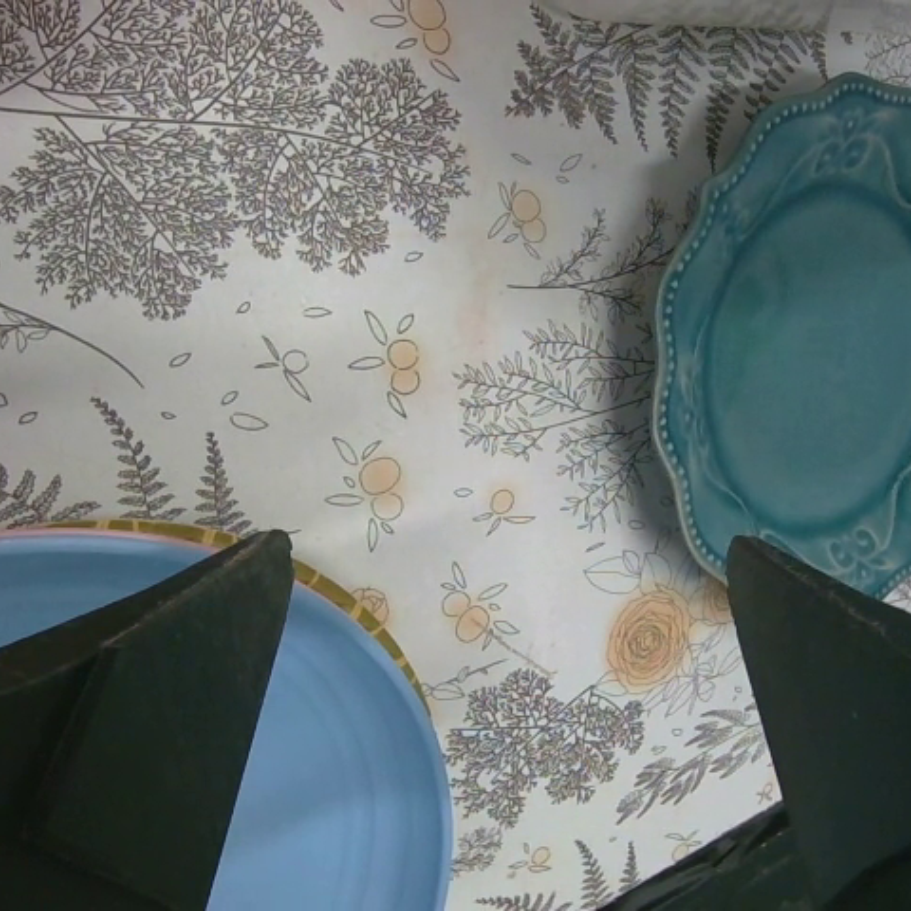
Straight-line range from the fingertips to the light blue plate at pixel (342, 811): 10.8 centimetres.
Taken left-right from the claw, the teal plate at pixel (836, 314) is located 12.7 centimetres right.
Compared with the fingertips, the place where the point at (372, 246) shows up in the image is higher.
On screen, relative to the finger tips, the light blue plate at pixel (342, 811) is lower.
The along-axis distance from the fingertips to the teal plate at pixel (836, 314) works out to 15.1 centimetres.
